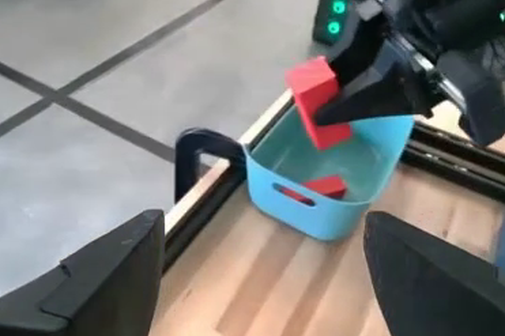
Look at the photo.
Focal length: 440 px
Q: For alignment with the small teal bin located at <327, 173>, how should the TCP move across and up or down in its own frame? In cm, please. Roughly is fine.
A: Go 10 centimeters to the right and 15 centimeters down.
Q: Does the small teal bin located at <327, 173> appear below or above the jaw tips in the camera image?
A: In the camera image, the small teal bin located at <327, 173> is above the jaw tips.
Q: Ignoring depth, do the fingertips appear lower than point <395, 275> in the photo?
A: No.
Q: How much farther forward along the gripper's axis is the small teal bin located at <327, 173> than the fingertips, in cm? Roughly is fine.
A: Estimated 41 centimeters.
